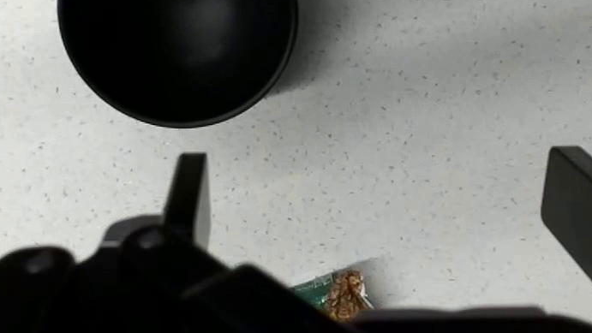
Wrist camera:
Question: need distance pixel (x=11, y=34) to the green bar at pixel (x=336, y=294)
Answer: 0.274 m

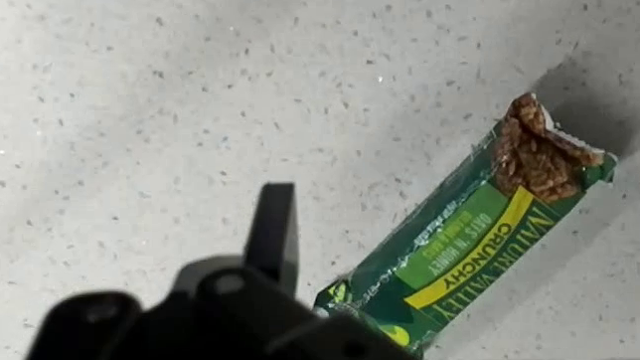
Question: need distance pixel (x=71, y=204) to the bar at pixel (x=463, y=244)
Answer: 0.155 m

